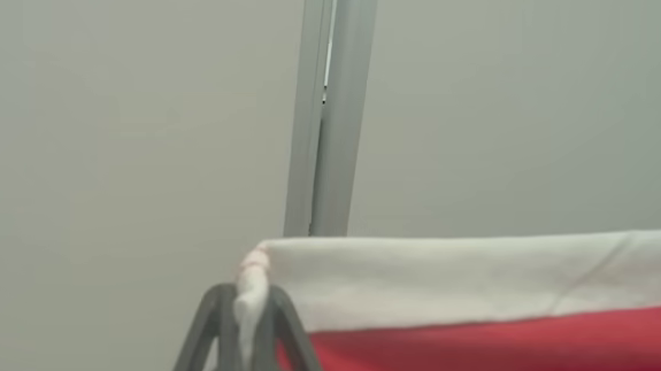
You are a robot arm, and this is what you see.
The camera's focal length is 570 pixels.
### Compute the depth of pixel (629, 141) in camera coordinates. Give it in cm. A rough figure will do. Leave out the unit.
72

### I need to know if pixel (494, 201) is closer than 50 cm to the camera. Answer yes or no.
no

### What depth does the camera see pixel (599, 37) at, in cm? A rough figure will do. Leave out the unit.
68

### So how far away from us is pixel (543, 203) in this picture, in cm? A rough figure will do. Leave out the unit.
68

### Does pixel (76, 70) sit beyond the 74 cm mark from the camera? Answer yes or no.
no

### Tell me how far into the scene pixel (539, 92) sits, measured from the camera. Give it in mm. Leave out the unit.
654

